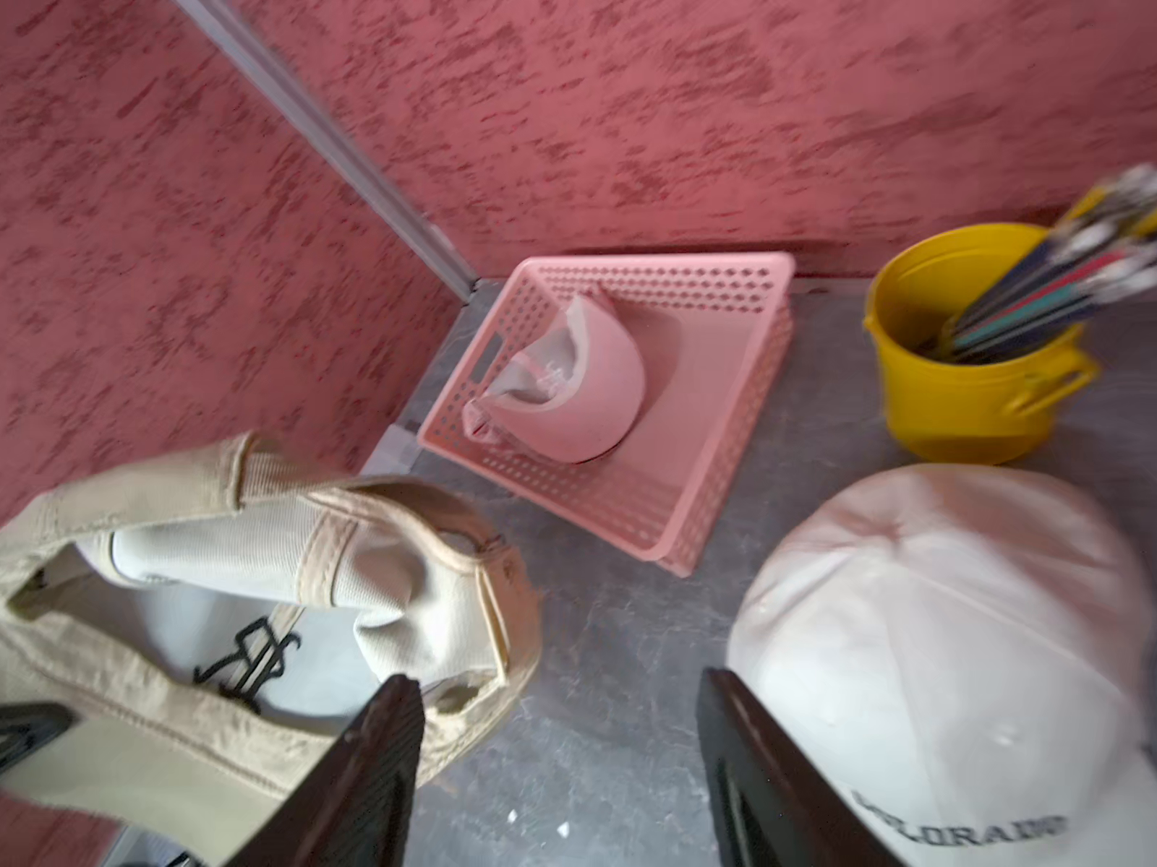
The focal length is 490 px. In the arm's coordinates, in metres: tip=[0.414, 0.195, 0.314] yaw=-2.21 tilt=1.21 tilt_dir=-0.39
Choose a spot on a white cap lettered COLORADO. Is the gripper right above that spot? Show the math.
White cap lettered COLORADO: pixel (942, 639)
Going straight down, the gripper lands at: (827, 795)
Error right in the image ~ 0.078 m
Error up in the image ~ 0.043 m
Image right, in the arm's axes = (cos(yaw), sin(yaw)) = (cos(-2.21), sin(-2.21)) = (-0.597, -0.803)
Image up, in the arm's axes = (-sin(yaw), cos(yaw)) = (0.803, -0.597)
Move = error right * image right + error up * image up = 0.078 * (-0.597, -0.803) + 0.043 * (0.803, -0.597) = (-0.012, -0.088) m
Target = tip + move = (0.414, 0.195) + (-0.012, -0.088) = (0.402, 0.107) m
Distance to move = sqrt((-0.012)**2 + (-0.088)**2) = 0.089 m
Lined up (within 0.02 m)? 0.089 >= 0.02, so no
